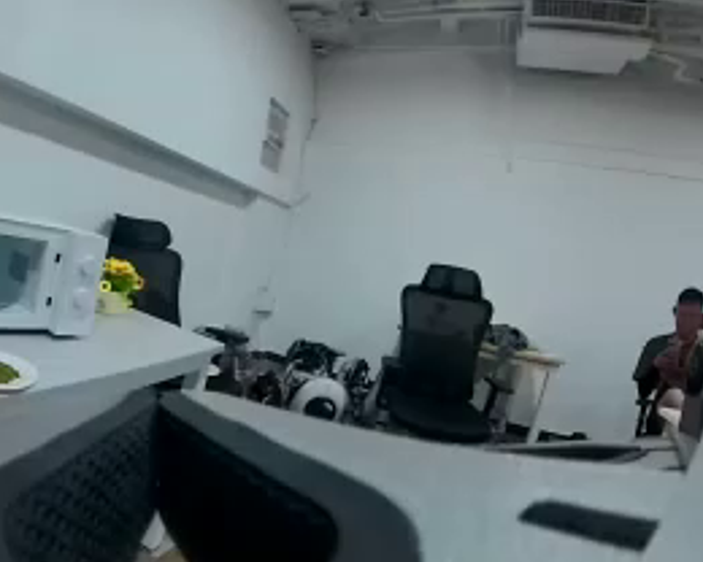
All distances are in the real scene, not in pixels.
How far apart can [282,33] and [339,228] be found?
1746mm

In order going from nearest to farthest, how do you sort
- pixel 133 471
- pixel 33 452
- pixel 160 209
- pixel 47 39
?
pixel 33 452
pixel 133 471
pixel 47 39
pixel 160 209

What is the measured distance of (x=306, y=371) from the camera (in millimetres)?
2711

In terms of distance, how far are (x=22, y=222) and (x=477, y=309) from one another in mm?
2370

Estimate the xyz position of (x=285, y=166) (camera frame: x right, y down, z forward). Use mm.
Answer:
(-526, -979, 3457)

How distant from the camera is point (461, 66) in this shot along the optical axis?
3659mm

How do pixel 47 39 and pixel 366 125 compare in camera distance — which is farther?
pixel 366 125

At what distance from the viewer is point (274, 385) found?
2.273 metres

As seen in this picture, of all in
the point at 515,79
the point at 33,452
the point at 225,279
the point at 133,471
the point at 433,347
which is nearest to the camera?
the point at 33,452

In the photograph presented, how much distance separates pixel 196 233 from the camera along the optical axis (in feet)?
8.387

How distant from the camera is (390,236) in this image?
12.160ft

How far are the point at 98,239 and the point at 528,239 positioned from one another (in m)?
3.433

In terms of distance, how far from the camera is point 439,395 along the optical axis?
2.421 metres

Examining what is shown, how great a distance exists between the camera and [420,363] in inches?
96.18

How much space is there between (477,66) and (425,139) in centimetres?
84.1

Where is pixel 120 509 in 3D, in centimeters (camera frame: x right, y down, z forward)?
(-4.8, 5.7, 8.2)

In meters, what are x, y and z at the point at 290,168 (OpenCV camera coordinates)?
(-0.495, -0.983, 3.569)

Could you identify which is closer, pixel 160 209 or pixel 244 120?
pixel 160 209

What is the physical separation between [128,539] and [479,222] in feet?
12.284

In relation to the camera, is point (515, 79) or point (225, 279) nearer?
point (225, 279)

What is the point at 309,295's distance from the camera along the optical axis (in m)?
3.761

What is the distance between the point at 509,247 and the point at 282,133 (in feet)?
6.803

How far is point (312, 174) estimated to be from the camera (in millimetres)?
3808
